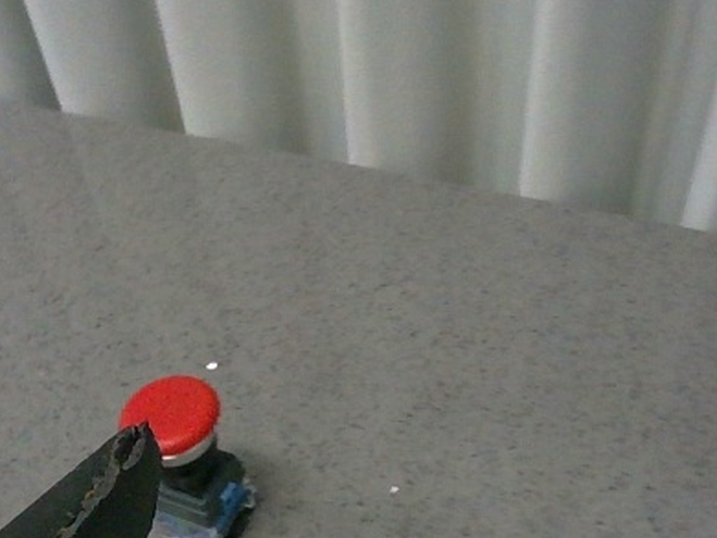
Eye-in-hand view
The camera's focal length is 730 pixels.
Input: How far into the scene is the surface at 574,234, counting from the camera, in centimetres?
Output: ~48.6 cm
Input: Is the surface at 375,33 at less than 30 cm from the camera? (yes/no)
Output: no
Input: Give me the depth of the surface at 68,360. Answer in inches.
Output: ~16.4 in
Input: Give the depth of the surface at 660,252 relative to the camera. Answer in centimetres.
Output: ~46.4 cm
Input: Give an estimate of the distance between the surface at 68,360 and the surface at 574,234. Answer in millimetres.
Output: ~325 mm
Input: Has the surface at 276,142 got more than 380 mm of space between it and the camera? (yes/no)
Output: yes
